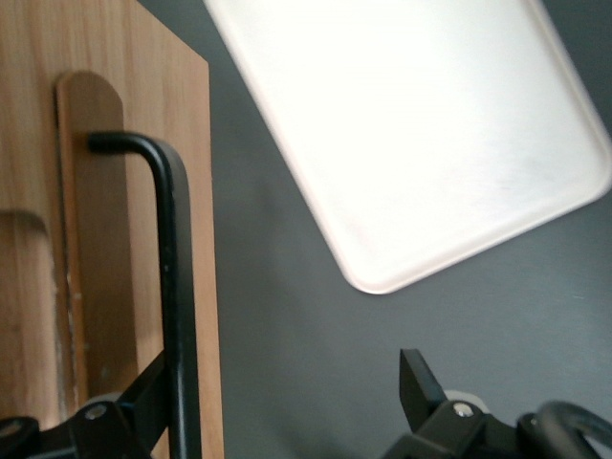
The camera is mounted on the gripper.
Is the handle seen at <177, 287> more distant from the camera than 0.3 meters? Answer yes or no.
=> no
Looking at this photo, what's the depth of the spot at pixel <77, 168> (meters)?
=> 0.129 meters
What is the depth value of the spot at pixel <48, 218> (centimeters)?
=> 12.3 centimeters
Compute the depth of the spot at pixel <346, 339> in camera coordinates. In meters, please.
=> 0.401 meters
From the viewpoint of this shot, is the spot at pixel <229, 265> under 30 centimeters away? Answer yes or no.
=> no
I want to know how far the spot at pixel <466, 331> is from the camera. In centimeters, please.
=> 37.6 centimeters
